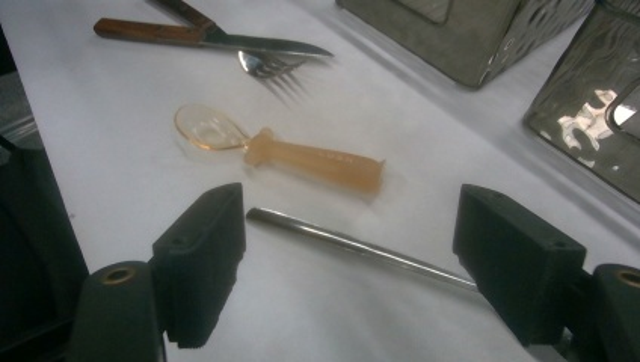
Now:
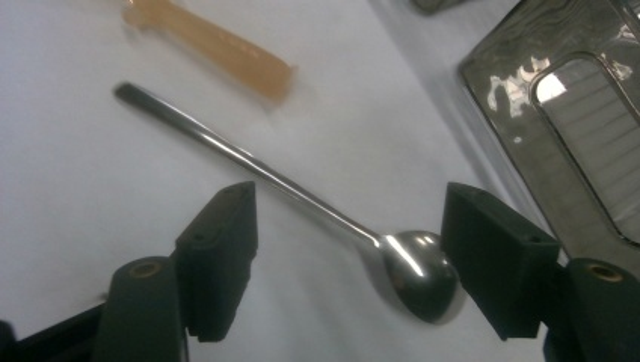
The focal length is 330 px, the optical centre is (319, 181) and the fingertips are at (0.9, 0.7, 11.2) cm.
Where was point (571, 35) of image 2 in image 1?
[624, 65]
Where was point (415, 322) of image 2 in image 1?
out of view
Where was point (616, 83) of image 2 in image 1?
out of view
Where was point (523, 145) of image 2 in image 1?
[623, 172]
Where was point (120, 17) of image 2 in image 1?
[241, 161]
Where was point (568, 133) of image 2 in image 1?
out of view
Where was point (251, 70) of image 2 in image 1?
[349, 173]
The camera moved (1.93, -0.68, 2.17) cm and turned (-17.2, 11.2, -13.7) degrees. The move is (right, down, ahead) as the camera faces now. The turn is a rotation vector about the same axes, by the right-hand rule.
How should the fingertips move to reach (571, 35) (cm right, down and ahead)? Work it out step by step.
Match in image 1: (624, 65)
Lens distortion: small
Corrected for the turn = (624, 65) rotated by (17.2, -11.2, 13.7) degrees = (576, 39)
Parallax in x = 576 − 571 = 5 px, too small to triangulate
Estimated depth ≈ 12.7 cm
Right of the camera = (x − centre x) × depth / focal length = (571 − 319) × 12.7 / 330 = 9.7 cm
Down from the camera = (y − centre y) × depth / focal length = (35 − 181) × 12.7 / 330 = -5.6 cm
Offset = (right, down, depth) − fingertips = (9.7, -5.6, 12.7) − (0.9, 0.7, 11.2) = (8.8, -6.3, 1.5) cm
Between the fingers? no
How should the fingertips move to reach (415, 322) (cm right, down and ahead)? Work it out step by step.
Match in image 1: out of view, so can't triangulate
Estimated depth ≈ 14.7 cm
Right of the camera = (x − centre x) × depth / focal length = (415 − 319) × 14.7 / 330 = 4.3 cm
Down from the camera = (y − centre y) × depth / focal length = (322 − 181) × 14.7 / 330 = 6.3 cm
Offset = (right, down, depth) − fingertips = (4.3, 6.3, 14.7) − (0.9, 0.7, 11.2) = (3.4, 5.6, 3.5) cm
Between the fingers? no
